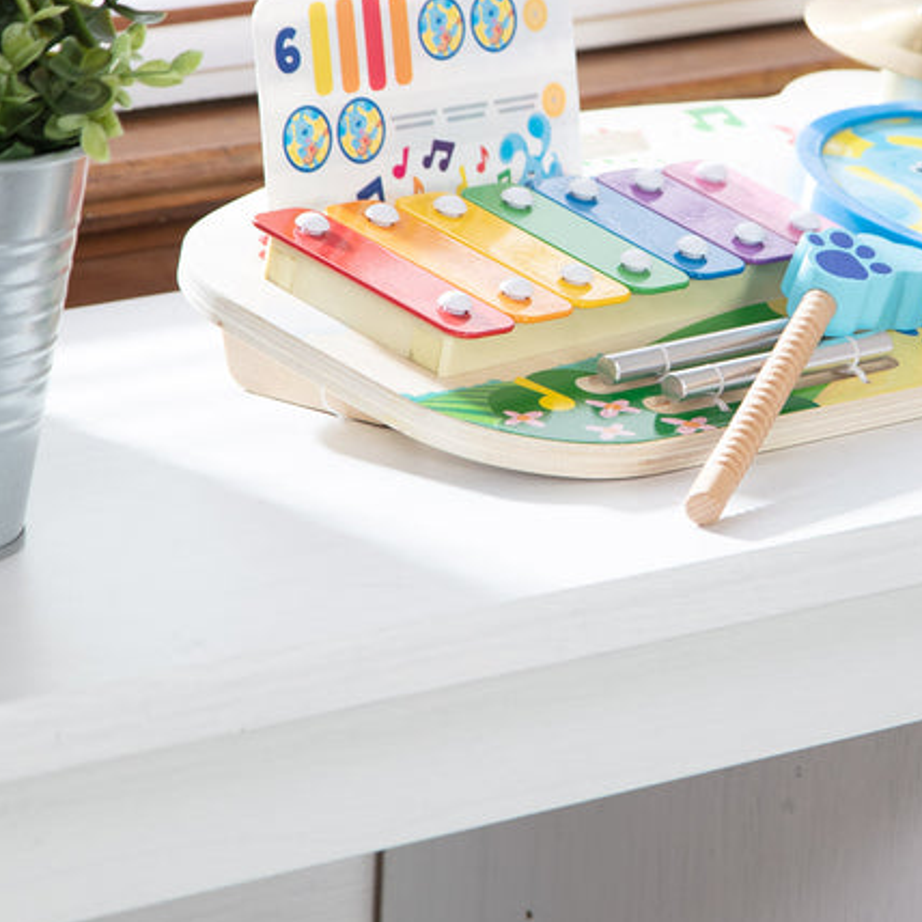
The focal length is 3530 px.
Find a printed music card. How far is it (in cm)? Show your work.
Location: (418, 85)
Opposite edges: (263, 110), (574, 54)
Span in pixels = sqrt((574 - 263)^2 + (110 - 54)^2) = 316 px
Physical span ≈ 11.0 cm
Distance = focal length * physical span / span in pixels = 3530 * 11.0 / 316 = 122.9 cm
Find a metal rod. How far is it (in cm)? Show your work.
Location: (755, 360)
Opposite edges: (660, 388), (892, 343)
Span in pixels = sqrt((892 - 660)^2 + (388 - 343)^2) = 236 px
Physical span ≈ 7.7 cm
Distance = focal length * physical span / span in pixels = 3530 * 7.7 / 236 = 115.2 cm
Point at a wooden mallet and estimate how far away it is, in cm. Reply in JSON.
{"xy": [918, 289], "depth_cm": 118.7}
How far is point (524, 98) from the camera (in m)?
1.257
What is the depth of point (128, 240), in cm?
135.4
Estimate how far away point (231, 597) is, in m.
1.040
